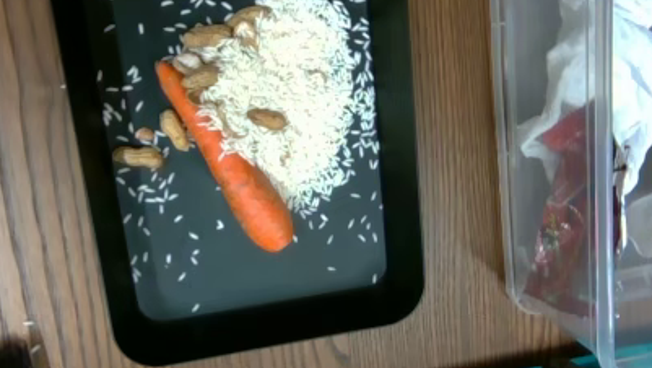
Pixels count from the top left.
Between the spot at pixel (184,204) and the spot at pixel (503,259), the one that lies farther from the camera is the spot at pixel (503,259).
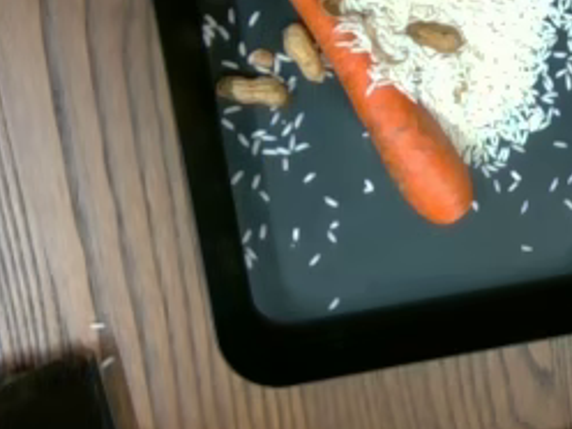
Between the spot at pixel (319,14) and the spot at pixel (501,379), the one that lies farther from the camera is the spot at pixel (501,379).
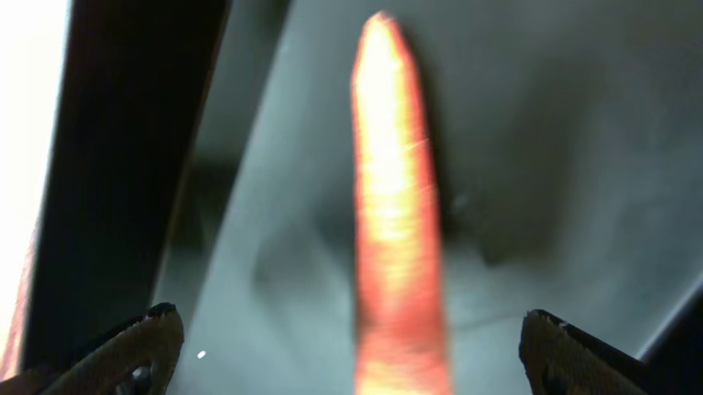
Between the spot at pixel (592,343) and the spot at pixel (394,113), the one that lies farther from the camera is the spot at pixel (394,113).
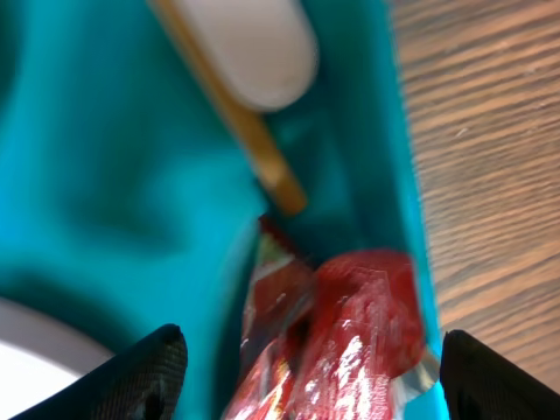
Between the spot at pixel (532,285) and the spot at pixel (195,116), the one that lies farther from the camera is the spot at pixel (532,285).
